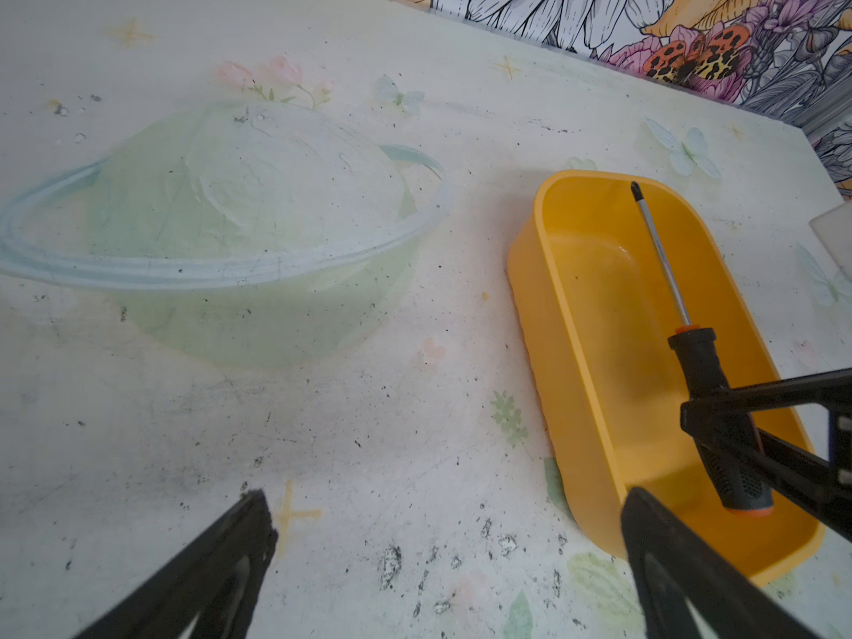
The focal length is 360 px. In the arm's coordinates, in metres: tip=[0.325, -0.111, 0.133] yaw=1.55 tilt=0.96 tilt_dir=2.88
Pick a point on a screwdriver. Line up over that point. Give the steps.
Screwdriver: pixel (746, 498)
Going straight down, the gripper lands at: (378, 506)
Gap right in the picture ~ 0.184 m
Gap up in the picture ~ 0.001 m
Picture right, in the arm's axes = (cos(yaw), sin(yaw)) = (cos(1.55), sin(1.55)) = (0.021, 1.000)
Picture up, in the arm's axes = (-sin(yaw), cos(yaw)) = (-1.000, 0.021)
Move = gap right * picture right + gap up * picture up = 0.184 * (0.021, 1.000) + 0.001 * (-1.000, 0.021) = (0.003, 0.184) m
New position = tip + move = (0.325, -0.111) + (0.003, 0.184) = (0.328, 0.073) m
Length of the move = sqrt(0.003**2 + 0.184**2) = 0.184 m
Lined up to begin with (within 0.02 m)? 0.184 >= 0.02, so no
